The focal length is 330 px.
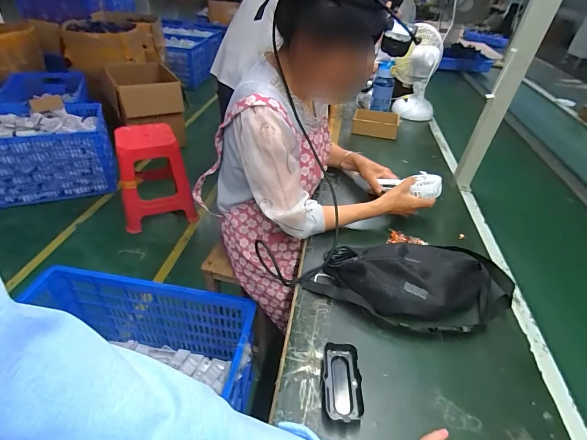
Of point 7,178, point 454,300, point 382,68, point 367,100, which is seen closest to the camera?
point 454,300

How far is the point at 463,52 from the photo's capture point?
83.16 inches

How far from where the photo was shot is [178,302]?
3.342 feet

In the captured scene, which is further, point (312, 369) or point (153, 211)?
point (153, 211)

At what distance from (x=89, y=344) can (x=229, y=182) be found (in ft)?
1.893

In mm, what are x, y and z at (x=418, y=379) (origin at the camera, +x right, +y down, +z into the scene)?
(188, 241, 500)

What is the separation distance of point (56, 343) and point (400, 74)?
1.405 metres

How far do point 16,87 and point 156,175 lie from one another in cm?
96.0

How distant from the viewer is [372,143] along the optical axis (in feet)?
3.839

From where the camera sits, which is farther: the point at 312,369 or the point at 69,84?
the point at 69,84

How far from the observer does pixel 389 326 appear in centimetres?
56.7

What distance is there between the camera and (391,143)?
3.837 ft

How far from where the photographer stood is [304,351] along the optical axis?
529 mm

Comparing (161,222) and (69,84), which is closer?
(161,222)

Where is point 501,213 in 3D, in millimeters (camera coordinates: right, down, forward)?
(606, -20, 965)

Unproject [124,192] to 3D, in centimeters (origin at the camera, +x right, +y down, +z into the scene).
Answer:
(-78.7, -12.9, 154.6)

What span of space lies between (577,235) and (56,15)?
290.8 cm

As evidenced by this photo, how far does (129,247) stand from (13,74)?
1304 millimetres

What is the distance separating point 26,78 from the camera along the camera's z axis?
193.8 centimetres

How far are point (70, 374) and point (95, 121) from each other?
1.874 metres

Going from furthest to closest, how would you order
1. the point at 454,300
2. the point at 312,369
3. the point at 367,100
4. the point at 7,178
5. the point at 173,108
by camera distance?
the point at 173,108 → the point at 7,178 → the point at 367,100 → the point at 454,300 → the point at 312,369

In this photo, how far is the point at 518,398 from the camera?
481mm

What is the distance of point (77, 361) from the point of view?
0.738ft
